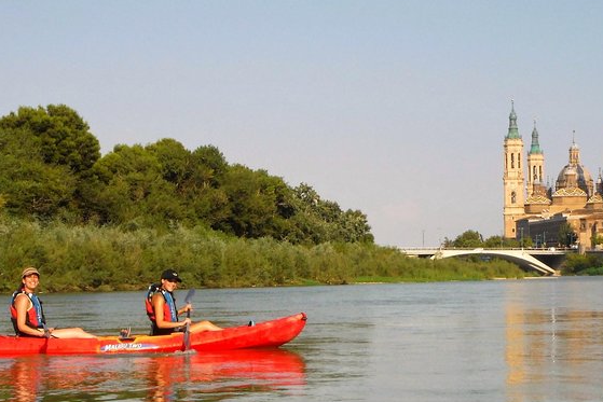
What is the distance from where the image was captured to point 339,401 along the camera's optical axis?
18.1 metres

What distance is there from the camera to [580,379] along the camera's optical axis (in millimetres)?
20709

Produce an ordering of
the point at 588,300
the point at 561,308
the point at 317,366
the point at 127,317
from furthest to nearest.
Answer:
the point at 588,300 > the point at 561,308 > the point at 127,317 > the point at 317,366

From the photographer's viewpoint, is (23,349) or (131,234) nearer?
(23,349)

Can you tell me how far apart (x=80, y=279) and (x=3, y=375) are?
4865 centimetres

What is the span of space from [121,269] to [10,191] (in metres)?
9.38

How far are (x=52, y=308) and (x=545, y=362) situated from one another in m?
28.7

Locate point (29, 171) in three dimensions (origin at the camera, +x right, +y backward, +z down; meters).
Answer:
(-16.67, -79.50, -1.79)

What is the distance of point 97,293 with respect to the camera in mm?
68393

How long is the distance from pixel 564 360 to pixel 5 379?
10278 mm

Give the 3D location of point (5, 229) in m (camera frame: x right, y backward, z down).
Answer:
(-15.21, -66.67, 1.44)

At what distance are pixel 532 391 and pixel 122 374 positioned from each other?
7.06 m

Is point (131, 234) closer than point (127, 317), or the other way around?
point (127, 317)

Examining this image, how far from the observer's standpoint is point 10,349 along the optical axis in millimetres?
24883

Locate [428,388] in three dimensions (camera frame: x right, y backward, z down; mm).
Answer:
(1946, -19780, 2869)

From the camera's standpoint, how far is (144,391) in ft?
63.6

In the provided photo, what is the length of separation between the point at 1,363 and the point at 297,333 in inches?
231

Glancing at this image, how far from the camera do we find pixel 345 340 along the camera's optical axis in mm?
31234

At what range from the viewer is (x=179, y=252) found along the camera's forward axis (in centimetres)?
7933

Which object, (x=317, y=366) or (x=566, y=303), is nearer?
(x=317, y=366)

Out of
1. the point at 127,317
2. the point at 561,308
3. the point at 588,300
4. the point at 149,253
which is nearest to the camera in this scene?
the point at 127,317

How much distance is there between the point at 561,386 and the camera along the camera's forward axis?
64.8ft

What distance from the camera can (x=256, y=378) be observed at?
21.0m
